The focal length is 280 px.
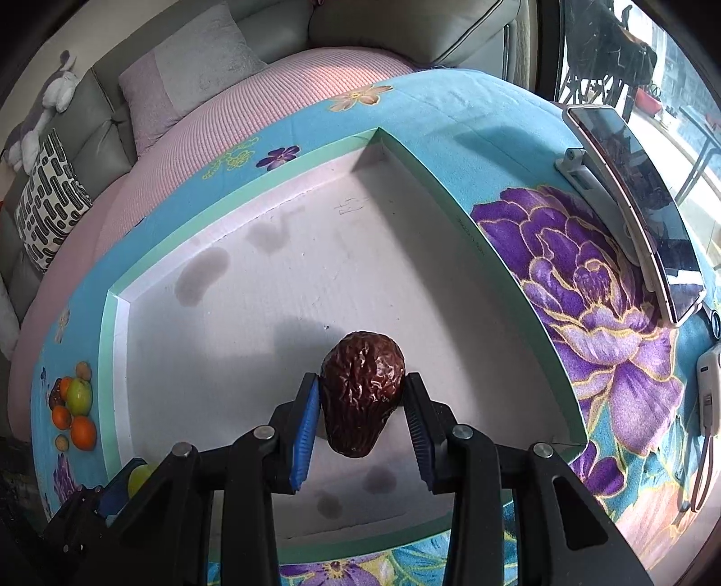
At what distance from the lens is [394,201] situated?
0.178 metres

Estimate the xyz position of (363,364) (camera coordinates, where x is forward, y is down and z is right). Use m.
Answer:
(0.106, 0.021, 0.002)

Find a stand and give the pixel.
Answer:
[607, 209]

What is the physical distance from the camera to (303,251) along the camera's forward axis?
0.179m

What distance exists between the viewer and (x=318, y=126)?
25.1cm

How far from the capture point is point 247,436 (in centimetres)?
7.3

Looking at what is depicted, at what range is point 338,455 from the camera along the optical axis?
12.5 cm

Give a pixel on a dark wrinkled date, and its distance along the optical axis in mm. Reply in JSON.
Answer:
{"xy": [361, 397], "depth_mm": 104}

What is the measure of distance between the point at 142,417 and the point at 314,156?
0.811 ft

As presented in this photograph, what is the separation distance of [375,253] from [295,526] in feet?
0.543

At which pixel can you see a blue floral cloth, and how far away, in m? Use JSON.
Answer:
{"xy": [586, 280], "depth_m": 0.121}

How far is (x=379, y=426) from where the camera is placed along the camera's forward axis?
4.30 inches

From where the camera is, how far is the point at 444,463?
0.069 m

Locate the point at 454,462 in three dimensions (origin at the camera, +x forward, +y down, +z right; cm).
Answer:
(6.9, 4.5, 2.8)

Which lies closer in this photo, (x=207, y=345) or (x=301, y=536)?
(x=301, y=536)

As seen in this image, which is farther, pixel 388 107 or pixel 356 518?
pixel 388 107

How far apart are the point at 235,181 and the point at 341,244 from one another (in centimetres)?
16.5

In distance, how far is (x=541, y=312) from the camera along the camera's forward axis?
0.412 feet

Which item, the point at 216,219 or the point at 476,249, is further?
the point at 216,219

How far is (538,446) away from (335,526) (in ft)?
0.348
